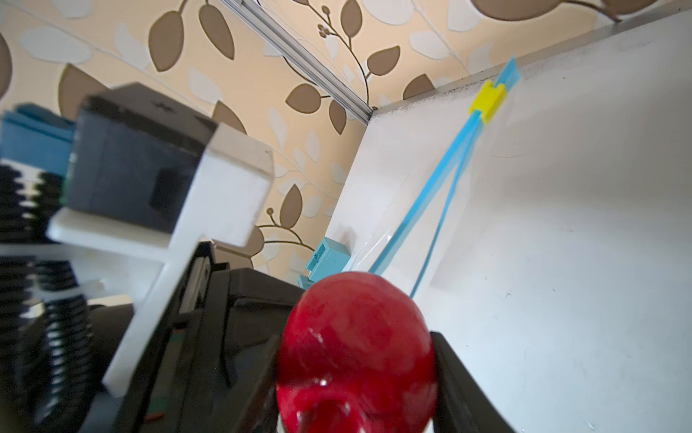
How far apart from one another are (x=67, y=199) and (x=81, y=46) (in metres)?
0.592

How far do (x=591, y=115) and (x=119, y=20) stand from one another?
2.441ft

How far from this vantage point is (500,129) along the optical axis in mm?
355

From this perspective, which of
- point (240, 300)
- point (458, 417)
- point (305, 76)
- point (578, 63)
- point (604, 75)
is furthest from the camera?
point (305, 76)

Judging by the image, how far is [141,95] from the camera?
0.068 m

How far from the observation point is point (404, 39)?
0.454m

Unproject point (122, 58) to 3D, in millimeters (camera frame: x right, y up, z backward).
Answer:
(-426, 260, -443)

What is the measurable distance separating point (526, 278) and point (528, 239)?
0.137 ft

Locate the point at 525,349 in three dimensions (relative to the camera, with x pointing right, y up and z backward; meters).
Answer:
(0.171, -0.130, -0.242)

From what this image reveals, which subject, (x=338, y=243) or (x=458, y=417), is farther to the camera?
(x=338, y=243)

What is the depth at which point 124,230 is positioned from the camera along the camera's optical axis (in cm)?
6.7

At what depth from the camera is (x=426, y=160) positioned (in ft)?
1.465

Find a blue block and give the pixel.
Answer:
(327, 262)

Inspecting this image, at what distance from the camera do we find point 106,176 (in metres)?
0.060

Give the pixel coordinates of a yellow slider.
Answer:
[487,101]

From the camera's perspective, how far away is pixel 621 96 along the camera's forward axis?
0.259 meters

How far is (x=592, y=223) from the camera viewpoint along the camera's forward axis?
9.40 inches

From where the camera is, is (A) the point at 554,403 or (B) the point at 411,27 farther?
(B) the point at 411,27

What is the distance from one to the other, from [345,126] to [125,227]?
69.4 centimetres
